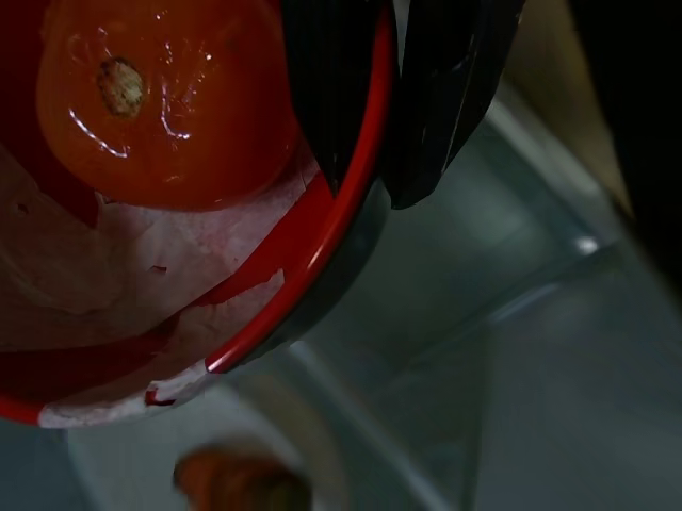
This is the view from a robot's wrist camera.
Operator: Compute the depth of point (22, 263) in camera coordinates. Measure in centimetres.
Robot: The camera is 12.2 centimetres from point (22, 263).
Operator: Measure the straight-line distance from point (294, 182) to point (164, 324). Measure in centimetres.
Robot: Approximately 5.8 centimetres.
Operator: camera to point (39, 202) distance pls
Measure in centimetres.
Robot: 12.9 centimetres or so.
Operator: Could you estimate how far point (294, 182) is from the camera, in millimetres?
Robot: About 124 millimetres from the camera.
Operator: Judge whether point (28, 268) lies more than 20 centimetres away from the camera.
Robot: Nope
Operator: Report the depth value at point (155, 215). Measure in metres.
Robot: Close to 0.137 metres.
